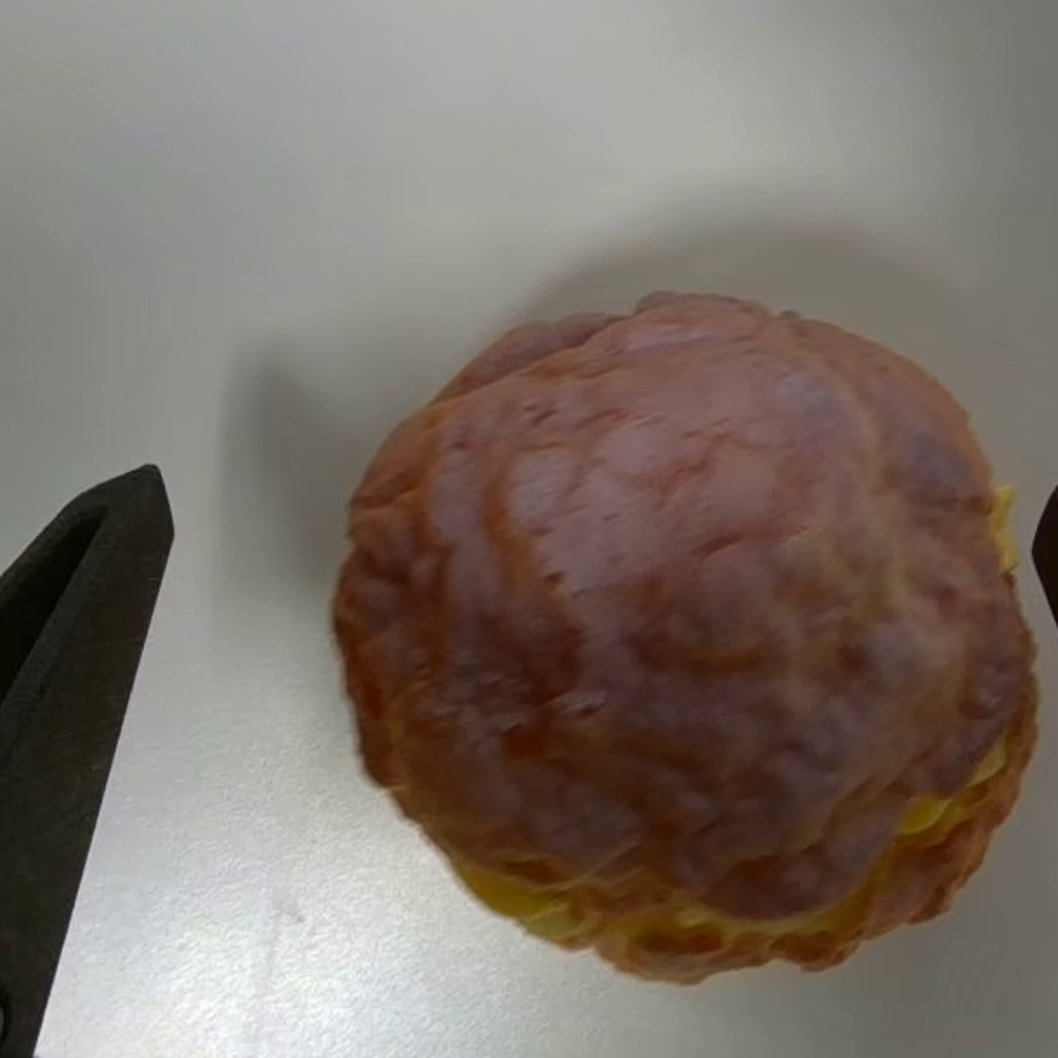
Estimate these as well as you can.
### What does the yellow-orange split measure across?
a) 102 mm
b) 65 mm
b)

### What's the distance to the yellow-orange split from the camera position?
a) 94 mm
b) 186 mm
a)

